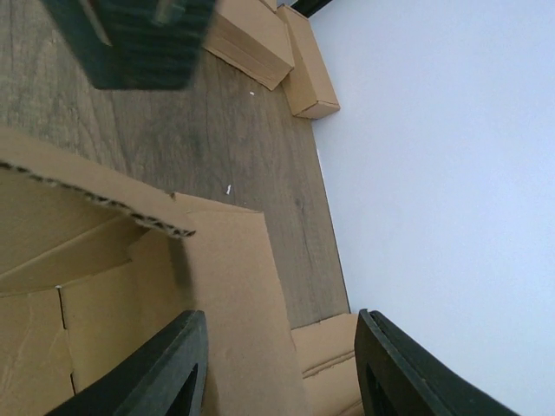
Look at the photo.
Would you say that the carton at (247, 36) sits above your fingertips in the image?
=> yes
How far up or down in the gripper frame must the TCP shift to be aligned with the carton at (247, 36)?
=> up by 0.088 m
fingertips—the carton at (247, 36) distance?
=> 0.441 m
